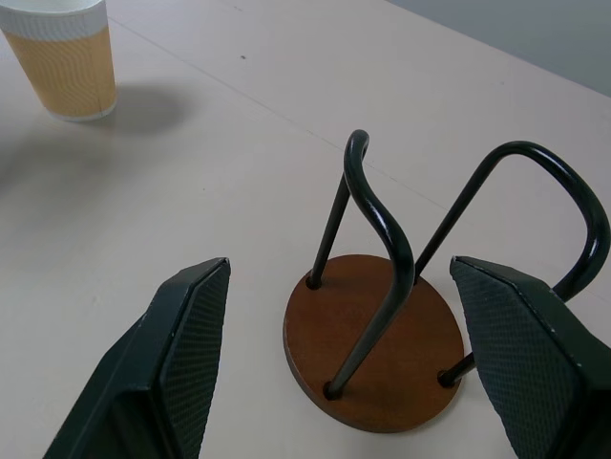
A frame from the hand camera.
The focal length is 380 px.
Depth of the surface at <198, 340> from the viewer, in m?
=> about 0.074 m
i need the depth for the surface at <419, 20>
In m, please.
=> about 0.583 m
Verify: the surface at <524, 336> has smaller depth from the camera than the surface at <506, 81>. True or false?
=> true
Depth-wise, which is further back, the surface at <556, 342> or the surface at <414, 197>?
=> the surface at <414, 197>
Measure how far the surface at <556, 342> and the surface at <524, 336> are from each other. In m, please.
=> about 0.008 m
Depth to the surface at <46, 377>, please. In m, please.
=> about 0.180 m
